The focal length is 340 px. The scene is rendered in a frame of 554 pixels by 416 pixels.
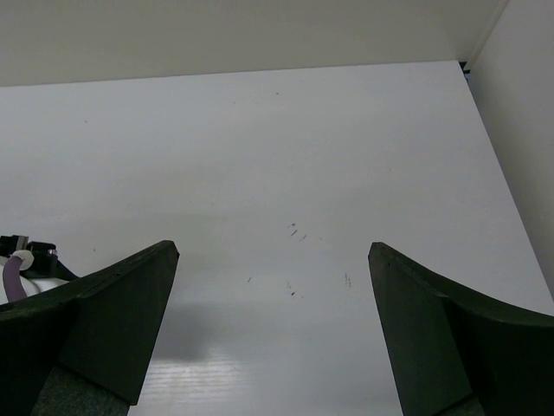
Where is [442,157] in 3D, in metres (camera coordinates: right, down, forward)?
(0.224, -0.068, 0.479)

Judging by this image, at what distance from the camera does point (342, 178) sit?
468 millimetres

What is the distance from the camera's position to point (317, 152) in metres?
0.489

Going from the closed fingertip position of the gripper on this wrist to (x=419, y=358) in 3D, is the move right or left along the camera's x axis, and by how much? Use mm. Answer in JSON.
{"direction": "right", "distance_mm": 43}

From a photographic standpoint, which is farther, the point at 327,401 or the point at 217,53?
the point at 217,53

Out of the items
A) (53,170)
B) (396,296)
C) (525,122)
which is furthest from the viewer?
(53,170)

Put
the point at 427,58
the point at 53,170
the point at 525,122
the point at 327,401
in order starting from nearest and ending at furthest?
the point at 327,401, the point at 525,122, the point at 53,170, the point at 427,58

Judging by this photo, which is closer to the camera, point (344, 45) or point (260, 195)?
point (260, 195)

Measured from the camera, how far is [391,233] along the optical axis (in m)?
0.430

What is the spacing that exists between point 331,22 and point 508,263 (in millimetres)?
400

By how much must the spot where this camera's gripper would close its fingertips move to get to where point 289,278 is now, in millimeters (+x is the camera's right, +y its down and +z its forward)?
(12, 68, 259)

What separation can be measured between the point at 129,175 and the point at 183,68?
0.662 feet

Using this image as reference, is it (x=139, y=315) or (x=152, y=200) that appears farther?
(x=152, y=200)

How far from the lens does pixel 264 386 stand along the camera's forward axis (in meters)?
0.357

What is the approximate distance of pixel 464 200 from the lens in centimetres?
44.7

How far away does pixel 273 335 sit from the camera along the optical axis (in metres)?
0.380

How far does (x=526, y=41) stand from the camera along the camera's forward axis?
44.8 centimetres

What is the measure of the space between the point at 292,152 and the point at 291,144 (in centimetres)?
1.4

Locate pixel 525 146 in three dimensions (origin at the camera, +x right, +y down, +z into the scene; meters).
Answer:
(0.329, -0.080, 0.459)

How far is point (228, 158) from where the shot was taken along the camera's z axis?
0.490m

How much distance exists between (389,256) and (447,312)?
46mm

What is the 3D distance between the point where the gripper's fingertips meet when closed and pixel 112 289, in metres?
0.069

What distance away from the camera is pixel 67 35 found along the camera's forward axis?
0.488 metres

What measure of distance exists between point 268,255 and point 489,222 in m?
0.286

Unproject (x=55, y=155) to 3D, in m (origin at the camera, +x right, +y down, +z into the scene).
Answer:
(-0.342, -0.075, 0.503)

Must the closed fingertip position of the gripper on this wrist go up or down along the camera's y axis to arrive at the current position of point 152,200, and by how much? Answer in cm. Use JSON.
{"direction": "up", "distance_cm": 2.6}

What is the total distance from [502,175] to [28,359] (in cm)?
53.5
